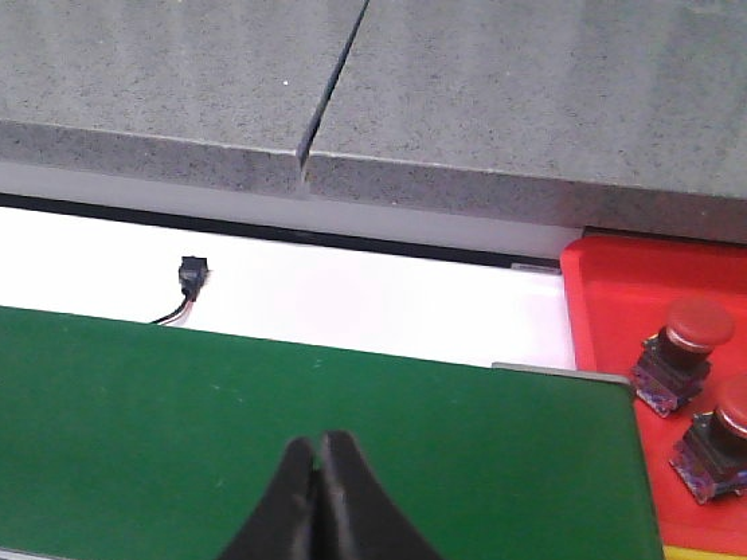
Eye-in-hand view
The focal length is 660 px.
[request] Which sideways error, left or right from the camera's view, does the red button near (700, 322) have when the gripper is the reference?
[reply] right
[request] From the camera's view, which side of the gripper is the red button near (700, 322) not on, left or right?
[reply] left
